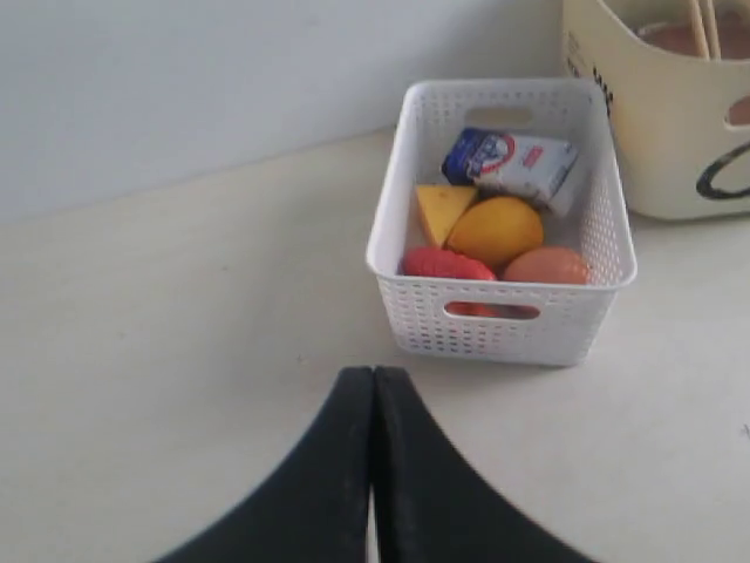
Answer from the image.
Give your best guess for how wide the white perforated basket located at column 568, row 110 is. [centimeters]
14.4cm.
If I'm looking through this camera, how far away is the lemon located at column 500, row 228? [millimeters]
392mm.
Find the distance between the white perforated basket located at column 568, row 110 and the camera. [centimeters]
44.5cm.
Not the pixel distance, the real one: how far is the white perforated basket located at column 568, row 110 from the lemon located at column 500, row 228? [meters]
0.124m.
